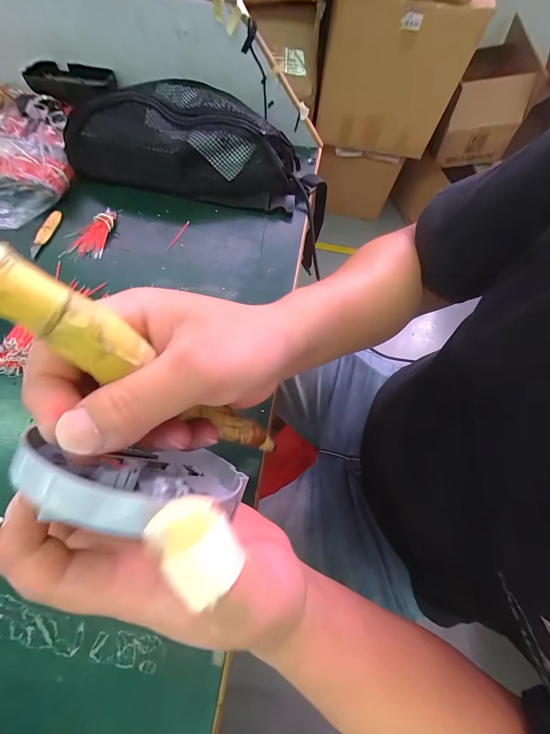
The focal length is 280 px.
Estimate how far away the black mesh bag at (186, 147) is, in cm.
36.5
